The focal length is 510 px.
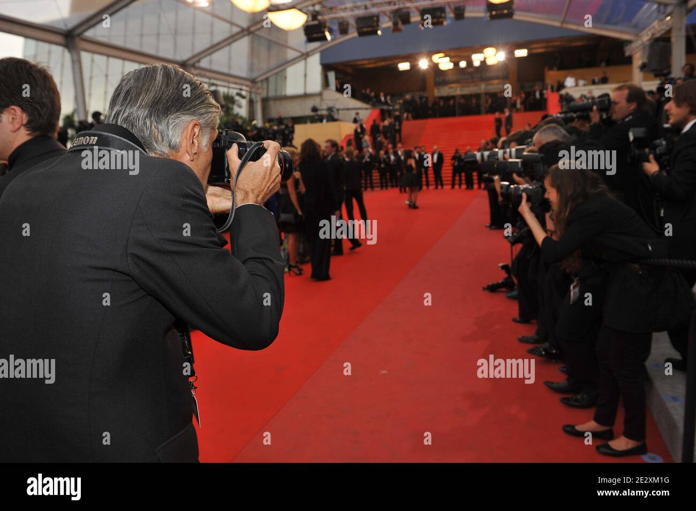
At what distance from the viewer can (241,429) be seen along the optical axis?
9.35 feet

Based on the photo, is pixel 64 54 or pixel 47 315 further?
pixel 64 54

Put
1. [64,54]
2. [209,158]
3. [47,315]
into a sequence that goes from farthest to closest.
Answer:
1. [64,54]
2. [209,158]
3. [47,315]

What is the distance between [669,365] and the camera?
2941 mm

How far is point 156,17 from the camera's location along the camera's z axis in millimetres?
16375

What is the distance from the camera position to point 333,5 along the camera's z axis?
771 inches

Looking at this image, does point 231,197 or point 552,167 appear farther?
point 552,167

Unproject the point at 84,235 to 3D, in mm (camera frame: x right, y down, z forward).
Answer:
(-448, -35, 858)

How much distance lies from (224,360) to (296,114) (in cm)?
2539

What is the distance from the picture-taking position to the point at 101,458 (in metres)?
0.93

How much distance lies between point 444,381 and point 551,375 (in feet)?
2.45

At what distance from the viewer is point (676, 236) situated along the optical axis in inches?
120

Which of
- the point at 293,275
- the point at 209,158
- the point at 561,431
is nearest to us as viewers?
the point at 209,158

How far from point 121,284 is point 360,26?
57.3 feet

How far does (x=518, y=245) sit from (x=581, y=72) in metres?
21.0

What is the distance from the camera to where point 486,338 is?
414 centimetres

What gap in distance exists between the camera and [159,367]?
0.97 metres

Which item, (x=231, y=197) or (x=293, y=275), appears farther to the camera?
(x=293, y=275)

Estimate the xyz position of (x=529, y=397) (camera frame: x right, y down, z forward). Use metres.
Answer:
(1.13, 0.88, 3.14)

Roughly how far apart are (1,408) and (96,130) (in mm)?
571

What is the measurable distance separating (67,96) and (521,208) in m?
16.0

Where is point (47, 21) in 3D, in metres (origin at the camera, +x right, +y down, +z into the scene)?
(-7.48, -5.84, 12.58)

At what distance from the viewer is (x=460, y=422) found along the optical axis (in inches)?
112
